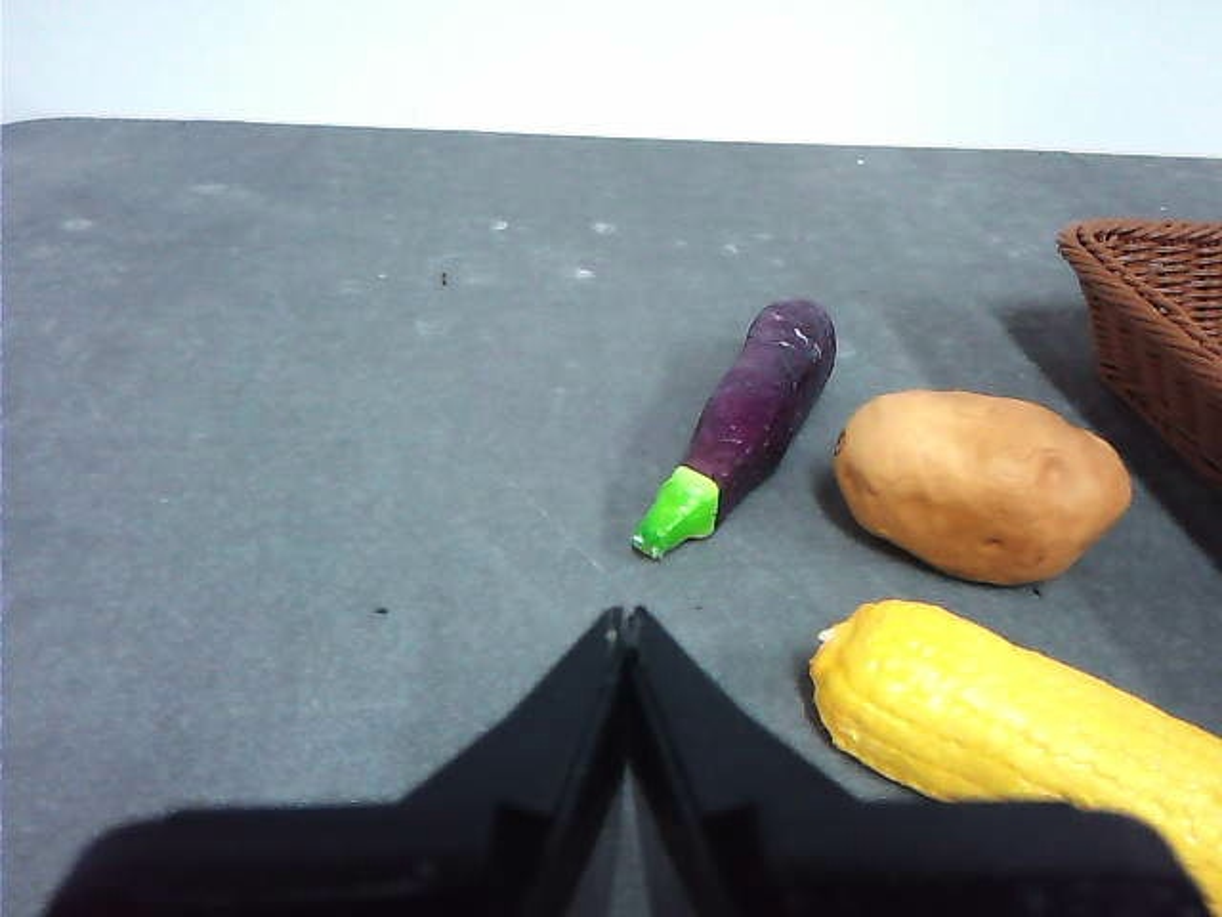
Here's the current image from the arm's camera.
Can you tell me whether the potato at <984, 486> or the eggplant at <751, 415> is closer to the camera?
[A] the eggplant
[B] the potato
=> B
